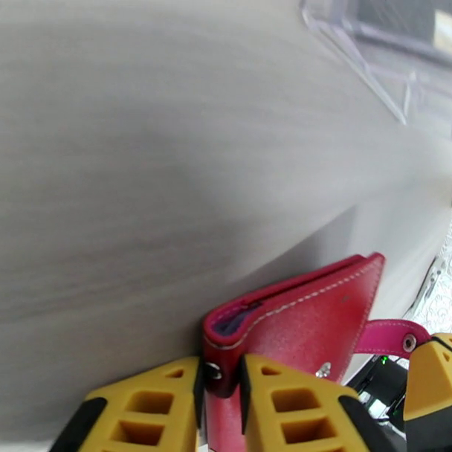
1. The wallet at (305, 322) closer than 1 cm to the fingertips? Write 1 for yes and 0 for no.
0
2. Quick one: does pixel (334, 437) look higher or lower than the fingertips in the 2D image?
lower
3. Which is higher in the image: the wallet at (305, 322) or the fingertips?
the wallet at (305, 322)
